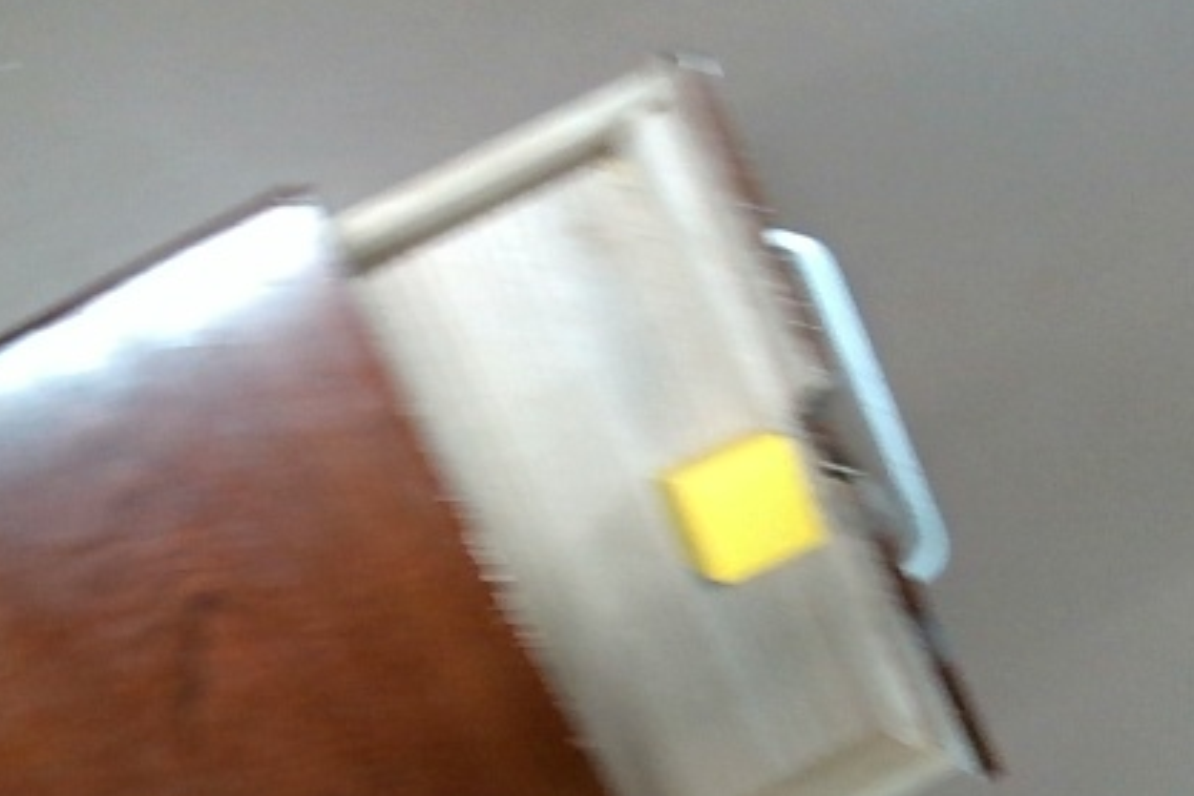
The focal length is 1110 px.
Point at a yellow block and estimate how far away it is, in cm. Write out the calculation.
Location: (745, 511)
Edge pixels: (682, 534), (810, 483)
Apparent size = √((810 − 682)² + (534 − 483)²) = 138 px
Actual size ≈ 5.7 cm
Distance = focal length × actual size / apparent size = 1110 × 5.7 / 138 = 45.8 cm
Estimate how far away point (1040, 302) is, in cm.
62.6
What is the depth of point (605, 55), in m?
0.593
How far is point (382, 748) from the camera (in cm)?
41.3
